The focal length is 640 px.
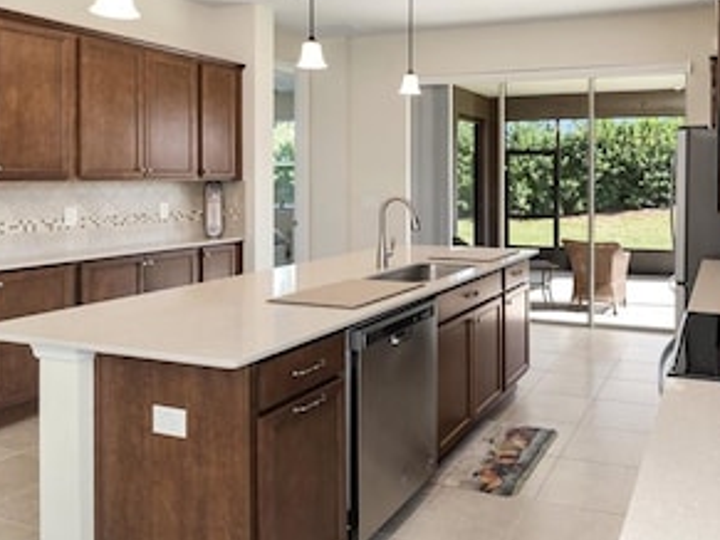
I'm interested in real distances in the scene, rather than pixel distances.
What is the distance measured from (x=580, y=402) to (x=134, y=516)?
2.62 meters

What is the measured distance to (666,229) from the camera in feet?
18.2

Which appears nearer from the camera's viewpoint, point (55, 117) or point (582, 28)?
point (55, 117)

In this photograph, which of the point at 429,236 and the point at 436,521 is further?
the point at 429,236

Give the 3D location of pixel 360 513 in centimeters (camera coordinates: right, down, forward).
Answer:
(4, 84, 250)

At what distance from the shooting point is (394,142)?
629 centimetres

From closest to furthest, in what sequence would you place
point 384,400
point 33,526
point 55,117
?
point 384,400 → point 33,526 → point 55,117

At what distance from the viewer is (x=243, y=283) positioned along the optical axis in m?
3.11

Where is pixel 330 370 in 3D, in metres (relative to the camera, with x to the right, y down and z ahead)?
(-0.06, 0.32, 2.29)

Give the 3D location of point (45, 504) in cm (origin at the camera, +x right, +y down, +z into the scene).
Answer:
(-89, 68, 238)

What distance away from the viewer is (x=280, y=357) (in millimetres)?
2078

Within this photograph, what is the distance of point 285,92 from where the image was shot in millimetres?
7150

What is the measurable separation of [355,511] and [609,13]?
4484mm

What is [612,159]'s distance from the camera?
546 cm

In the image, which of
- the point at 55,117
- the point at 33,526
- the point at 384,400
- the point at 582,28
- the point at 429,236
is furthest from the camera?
the point at 429,236

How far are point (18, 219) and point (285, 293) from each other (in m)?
2.58

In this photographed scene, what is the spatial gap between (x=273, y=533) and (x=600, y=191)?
14.3ft

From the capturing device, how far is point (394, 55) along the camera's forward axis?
6203 mm

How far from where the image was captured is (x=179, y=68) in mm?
4992

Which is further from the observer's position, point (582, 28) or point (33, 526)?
point (582, 28)

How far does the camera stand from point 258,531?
206 centimetres

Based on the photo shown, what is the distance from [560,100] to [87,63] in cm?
373

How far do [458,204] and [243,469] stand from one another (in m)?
4.57
